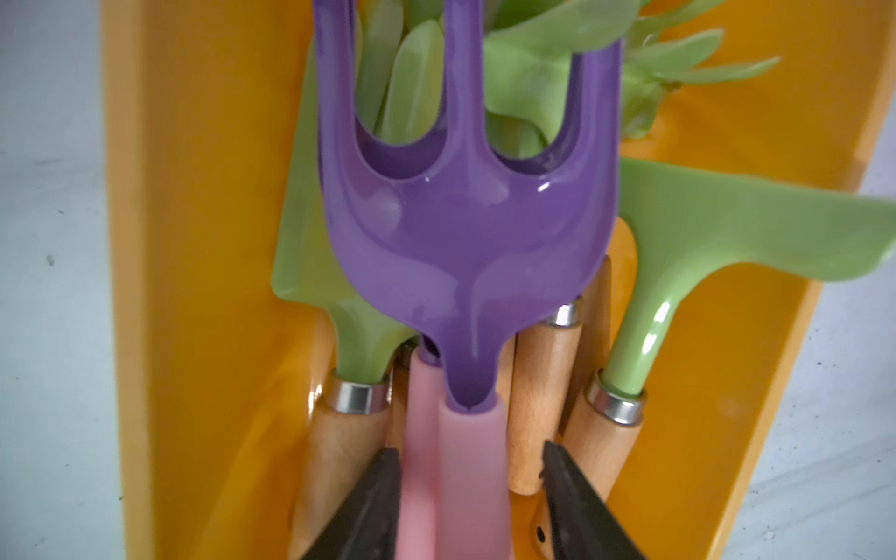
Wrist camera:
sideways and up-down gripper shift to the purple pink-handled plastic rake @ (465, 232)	Right: 0.1 centimeters, then up: 6.5 centimeters.
